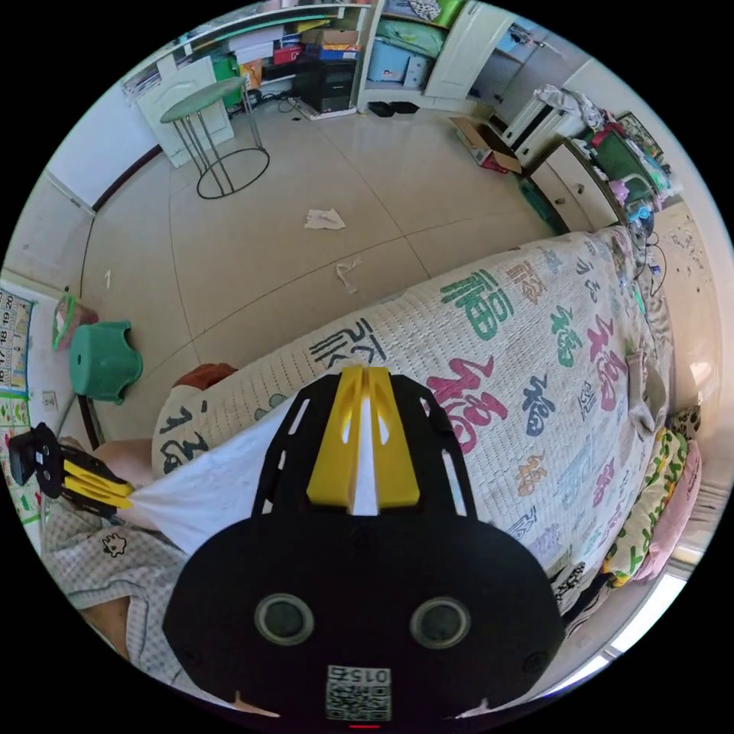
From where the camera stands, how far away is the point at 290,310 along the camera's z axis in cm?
65.7

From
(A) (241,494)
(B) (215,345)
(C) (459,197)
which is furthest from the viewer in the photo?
(C) (459,197)

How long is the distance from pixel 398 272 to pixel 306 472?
758 millimetres

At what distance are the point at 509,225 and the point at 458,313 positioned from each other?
1043mm

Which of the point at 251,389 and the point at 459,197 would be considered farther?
the point at 459,197

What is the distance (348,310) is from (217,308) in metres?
0.463

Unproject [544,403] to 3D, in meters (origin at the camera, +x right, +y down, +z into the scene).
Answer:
(0.264, 0.045, 0.258)

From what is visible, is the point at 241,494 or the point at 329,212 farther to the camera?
the point at 329,212

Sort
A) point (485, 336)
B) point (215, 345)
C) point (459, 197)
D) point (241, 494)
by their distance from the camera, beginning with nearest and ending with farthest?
1. point (241, 494)
2. point (485, 336)
3. point (215, 345)
4. point (459, 197)

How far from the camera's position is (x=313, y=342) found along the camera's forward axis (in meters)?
0.232

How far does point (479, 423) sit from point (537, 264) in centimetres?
31.0

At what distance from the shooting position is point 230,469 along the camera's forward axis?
0.185m

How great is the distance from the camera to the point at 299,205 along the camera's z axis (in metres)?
0.663

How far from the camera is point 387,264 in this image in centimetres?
70.1

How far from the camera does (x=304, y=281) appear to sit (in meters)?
0.665

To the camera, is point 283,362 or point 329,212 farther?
point 329,212

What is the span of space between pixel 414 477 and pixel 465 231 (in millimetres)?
1015

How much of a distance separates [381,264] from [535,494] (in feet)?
2.503

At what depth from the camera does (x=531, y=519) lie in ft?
0.817

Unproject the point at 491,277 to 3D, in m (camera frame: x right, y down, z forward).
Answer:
(0.178, -0.138, 0.264)

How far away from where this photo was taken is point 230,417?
0.654 ft

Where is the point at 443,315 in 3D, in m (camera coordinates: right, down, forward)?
(0.089, -0.068, 0.241)

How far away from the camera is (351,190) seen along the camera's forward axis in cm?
68.9
